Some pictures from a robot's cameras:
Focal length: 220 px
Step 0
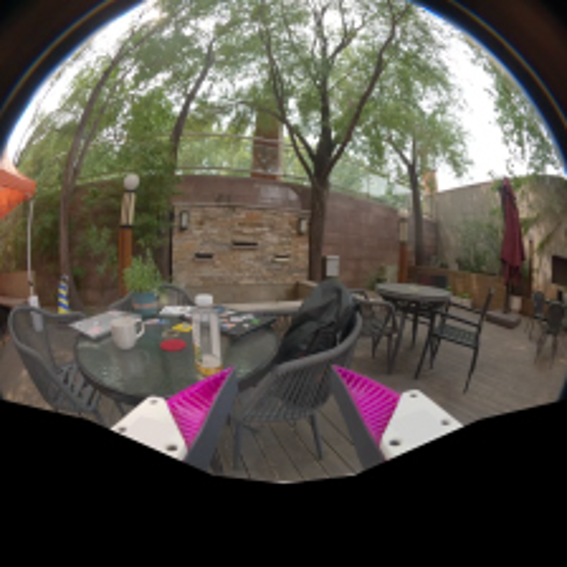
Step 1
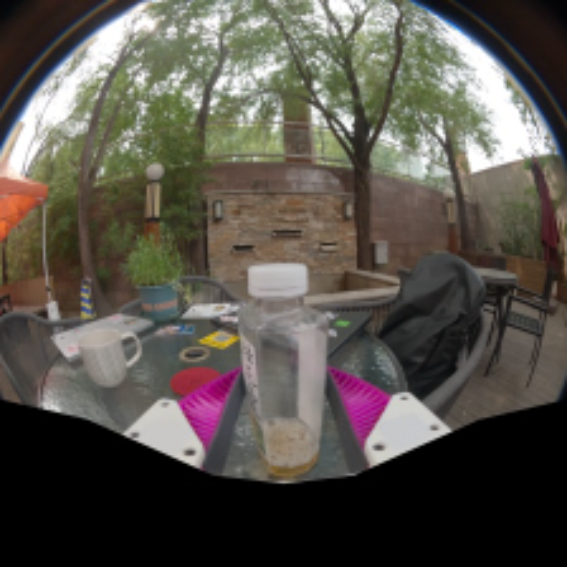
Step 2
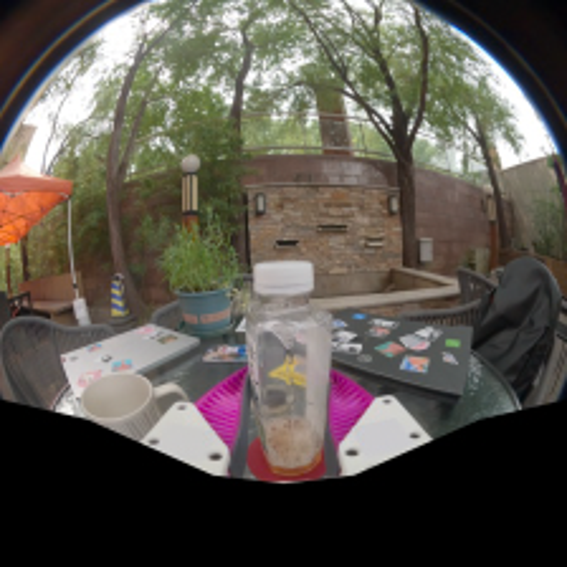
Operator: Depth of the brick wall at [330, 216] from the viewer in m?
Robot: 3.20 meters
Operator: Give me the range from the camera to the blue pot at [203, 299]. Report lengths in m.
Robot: 0.47 meters
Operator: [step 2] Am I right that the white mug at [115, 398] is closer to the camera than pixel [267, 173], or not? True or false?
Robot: true
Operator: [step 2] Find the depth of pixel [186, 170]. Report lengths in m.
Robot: 2.21 meters
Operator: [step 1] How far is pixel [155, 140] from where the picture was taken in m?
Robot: 2.34 meters
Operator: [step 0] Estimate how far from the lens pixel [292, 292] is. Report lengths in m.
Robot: 4.32 meters
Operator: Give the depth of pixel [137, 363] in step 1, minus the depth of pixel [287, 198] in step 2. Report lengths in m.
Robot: -2.73 meters
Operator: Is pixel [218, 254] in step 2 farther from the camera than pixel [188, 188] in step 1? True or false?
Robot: false
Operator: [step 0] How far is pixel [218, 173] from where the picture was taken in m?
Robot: 3.48 meters
